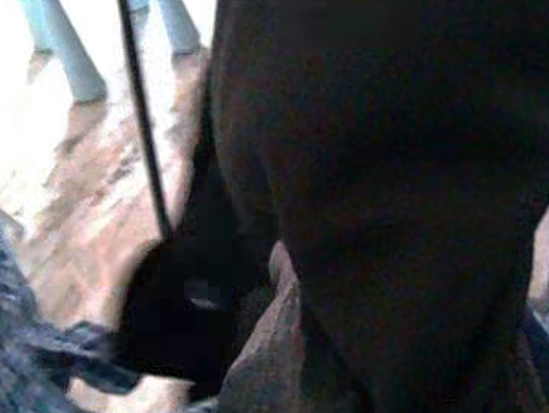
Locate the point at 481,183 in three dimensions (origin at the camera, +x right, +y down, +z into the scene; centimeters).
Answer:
(2.0, -0.2, 5.7)

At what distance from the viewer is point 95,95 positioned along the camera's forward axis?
1193mm

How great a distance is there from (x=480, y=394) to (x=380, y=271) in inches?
0.60

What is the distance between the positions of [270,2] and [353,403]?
0.043 meters

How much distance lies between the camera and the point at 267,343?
0.066m

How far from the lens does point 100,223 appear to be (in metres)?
1.015

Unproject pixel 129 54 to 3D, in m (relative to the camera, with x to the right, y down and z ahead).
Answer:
(-0.177, -0.189, 0.761)

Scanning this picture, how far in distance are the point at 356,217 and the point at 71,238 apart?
100.9cm

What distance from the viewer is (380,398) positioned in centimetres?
5.7

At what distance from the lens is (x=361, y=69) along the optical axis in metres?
0.058

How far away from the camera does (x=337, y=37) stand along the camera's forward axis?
59 millimetres

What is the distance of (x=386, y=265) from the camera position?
0.189 ft

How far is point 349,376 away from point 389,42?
0.033 m

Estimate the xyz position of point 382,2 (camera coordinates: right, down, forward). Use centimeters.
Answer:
(1.1, -2.0, 5.8)

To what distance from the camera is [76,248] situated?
99.3 cm

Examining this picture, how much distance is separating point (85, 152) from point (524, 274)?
1.123 metres

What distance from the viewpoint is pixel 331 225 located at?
6.1 centimetres
